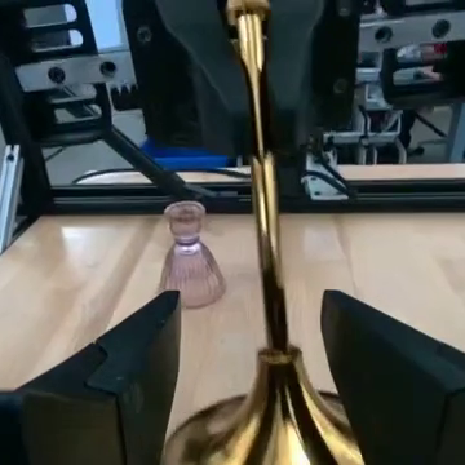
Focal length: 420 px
Prompt: What distance is the gold candlestick near (279, 425) from the robot's fingertips (mm)? Use a full sentence.
Response: From the end effector fingertips to the gold candlestick near (279, 425) it is 30 millimeters.

